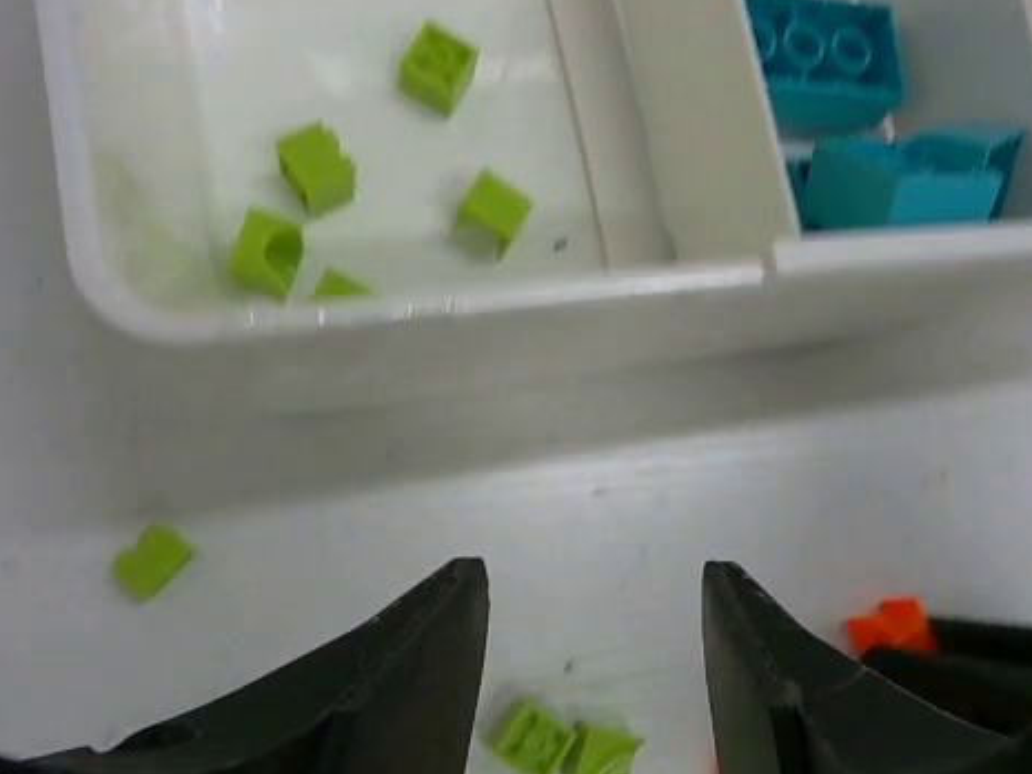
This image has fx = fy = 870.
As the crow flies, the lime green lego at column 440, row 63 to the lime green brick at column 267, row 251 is 7 cm.
